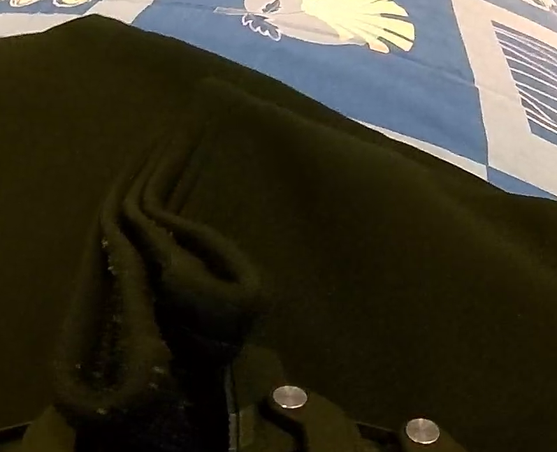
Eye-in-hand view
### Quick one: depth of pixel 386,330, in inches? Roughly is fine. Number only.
5

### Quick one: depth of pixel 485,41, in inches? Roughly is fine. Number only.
12

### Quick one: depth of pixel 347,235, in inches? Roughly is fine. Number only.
6

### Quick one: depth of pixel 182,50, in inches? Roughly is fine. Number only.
8

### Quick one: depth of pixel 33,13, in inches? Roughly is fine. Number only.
10

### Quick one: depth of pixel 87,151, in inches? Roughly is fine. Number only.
6

